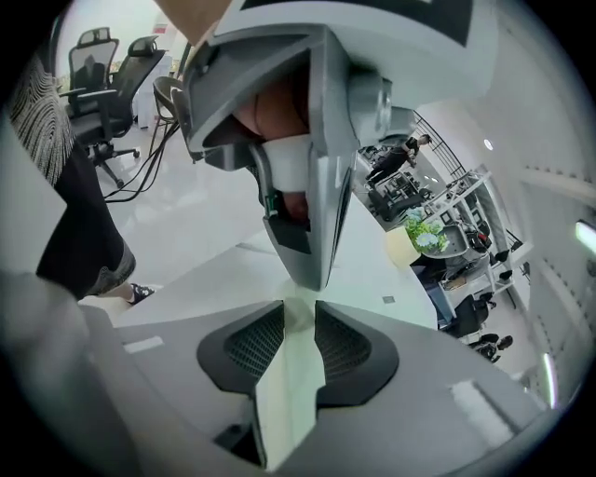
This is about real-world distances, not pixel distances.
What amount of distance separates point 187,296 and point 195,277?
0.069ft

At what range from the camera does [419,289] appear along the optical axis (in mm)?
425

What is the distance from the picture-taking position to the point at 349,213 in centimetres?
38.5

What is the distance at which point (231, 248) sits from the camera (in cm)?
16.0

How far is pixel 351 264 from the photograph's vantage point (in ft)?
0.880

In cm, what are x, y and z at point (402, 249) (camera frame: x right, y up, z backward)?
(31.0, -4.8, -36.3)

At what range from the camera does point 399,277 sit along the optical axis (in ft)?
1.199

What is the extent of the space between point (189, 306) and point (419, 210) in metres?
0.610

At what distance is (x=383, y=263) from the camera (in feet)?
1.145

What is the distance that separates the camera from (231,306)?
12.4 centimetres

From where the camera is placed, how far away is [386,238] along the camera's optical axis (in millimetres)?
426

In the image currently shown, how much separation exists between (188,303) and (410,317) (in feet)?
1.596

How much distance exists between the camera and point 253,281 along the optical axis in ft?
0.498

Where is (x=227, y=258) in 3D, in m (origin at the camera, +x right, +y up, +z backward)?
(-0.081, -0.029, -0.149)

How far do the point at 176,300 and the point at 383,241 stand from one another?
50.8 cm

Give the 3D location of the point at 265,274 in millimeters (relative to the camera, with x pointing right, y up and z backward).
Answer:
(-40, -50, -164)
